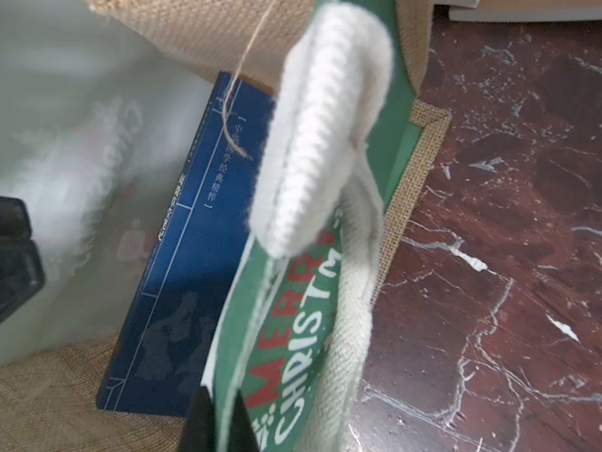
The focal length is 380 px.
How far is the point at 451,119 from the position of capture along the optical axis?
0.275m

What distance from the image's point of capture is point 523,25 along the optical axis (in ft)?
0.874

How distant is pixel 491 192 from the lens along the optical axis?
0.880 feet

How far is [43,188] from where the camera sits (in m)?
0.189

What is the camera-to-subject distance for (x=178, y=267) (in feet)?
0.664

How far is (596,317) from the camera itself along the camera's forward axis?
0.255 metres

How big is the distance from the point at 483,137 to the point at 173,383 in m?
0.240

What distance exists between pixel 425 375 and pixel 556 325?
75 millimetres

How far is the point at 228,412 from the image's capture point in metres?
0.079

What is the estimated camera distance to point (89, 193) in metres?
0.218

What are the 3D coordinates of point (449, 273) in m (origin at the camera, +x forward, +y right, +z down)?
(0.274, 0.089, 0.027)

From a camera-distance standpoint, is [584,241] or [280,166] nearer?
[280,166]

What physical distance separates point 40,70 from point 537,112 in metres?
0.285

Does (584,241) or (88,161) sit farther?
(584,241)

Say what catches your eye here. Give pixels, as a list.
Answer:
- canvas bag (292,359)

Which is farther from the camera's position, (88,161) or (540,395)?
(540,395)

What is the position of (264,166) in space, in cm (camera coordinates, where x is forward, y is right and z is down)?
(6.3, -0.6, -0.9)

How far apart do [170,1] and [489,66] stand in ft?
0.787
